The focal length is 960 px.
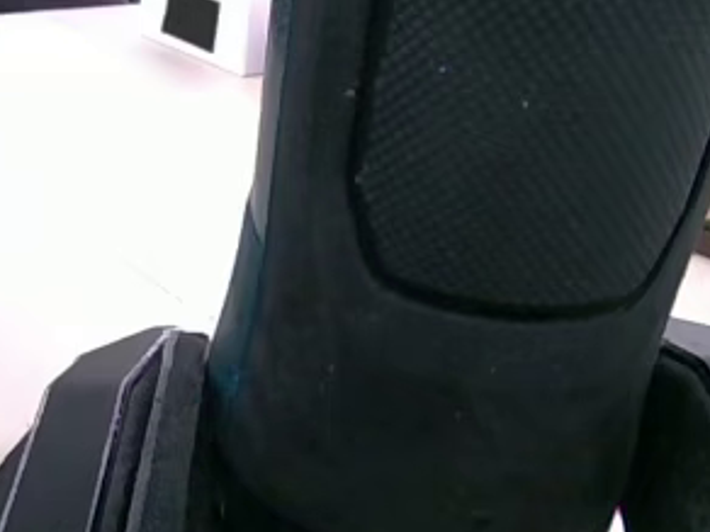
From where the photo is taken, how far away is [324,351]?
2.77 inches

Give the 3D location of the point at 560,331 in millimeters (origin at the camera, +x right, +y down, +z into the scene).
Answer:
(15, 5, 70)

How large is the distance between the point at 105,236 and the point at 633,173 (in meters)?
0.357

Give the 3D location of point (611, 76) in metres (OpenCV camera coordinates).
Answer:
(0.017, -0.012, 0.064)

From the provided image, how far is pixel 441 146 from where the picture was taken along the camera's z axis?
6.4cm

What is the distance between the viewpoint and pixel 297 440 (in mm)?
74

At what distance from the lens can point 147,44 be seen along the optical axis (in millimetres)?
674

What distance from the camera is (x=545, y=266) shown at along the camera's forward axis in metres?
0.068

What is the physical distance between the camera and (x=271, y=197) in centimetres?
7.0

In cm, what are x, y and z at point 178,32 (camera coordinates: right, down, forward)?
(-13.5, -17.8, 73.0)

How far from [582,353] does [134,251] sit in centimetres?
33.9

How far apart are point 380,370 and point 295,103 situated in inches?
0.79

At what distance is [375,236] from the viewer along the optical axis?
0.066 meters

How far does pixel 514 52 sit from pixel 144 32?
2.282 feet

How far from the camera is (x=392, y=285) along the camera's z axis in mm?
67

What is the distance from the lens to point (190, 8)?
0.719 metres

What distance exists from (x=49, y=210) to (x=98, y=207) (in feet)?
0.072
